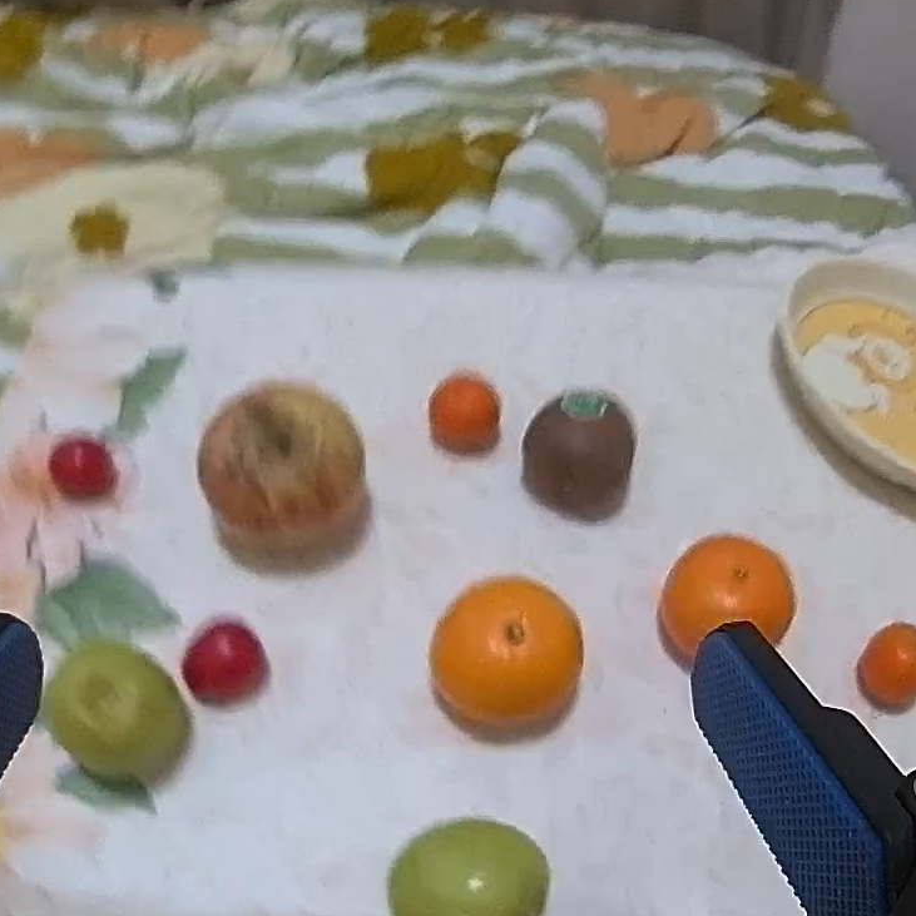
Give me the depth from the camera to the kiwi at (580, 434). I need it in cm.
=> The kiwi at (580, 434) sits about 34.0 cm away.
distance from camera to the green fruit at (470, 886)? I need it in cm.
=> Around 20.4 cm.
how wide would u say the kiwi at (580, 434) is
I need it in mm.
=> roughly 52 mm
